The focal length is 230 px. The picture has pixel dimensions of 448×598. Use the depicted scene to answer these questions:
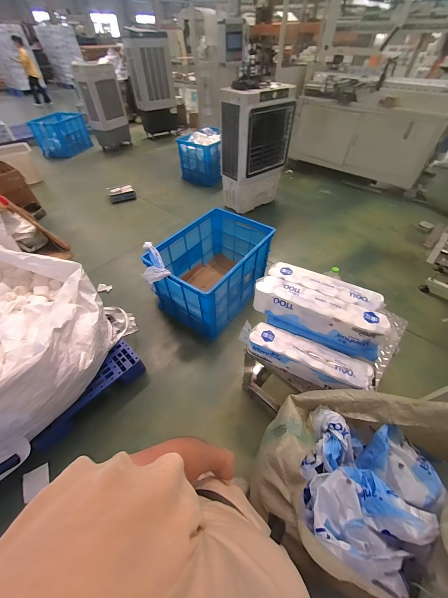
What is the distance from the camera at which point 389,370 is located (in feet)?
4.669

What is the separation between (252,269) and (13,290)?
57.56 inches

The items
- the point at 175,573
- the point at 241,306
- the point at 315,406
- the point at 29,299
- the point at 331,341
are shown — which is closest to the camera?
the point at 175,573

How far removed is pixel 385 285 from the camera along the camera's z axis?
6.593 feet

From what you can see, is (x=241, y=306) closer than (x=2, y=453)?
No

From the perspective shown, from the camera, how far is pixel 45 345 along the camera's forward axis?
93.1 cm

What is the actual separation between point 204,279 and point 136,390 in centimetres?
98.5

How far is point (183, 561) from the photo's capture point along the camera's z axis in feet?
0.428

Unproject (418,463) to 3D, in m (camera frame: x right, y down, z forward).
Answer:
(0.515, 0.435, 0.604)

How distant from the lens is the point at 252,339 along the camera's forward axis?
922mm

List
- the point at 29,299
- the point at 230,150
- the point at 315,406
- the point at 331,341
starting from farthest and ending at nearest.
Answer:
the point at 230,150 → the point at 29,299 → the point at 331,341 → the point at 315,406

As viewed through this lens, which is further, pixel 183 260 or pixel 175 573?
pixel 183 260

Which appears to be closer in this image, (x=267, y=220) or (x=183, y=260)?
(x=183, y=260)

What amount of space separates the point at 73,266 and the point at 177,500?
152.5cm

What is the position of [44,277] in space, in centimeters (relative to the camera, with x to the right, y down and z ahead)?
(-119.1, -14.0, 151.4)

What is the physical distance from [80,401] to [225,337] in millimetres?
898

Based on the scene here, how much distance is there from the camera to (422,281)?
1947 mm

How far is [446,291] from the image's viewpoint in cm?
177.3

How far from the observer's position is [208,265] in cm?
208.5

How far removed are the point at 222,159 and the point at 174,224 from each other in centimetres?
86.0

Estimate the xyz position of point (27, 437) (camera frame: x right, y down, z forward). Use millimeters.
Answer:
(-883, 623, 1025)

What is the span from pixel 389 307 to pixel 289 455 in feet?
6.108

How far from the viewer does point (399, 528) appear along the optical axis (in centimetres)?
50.1
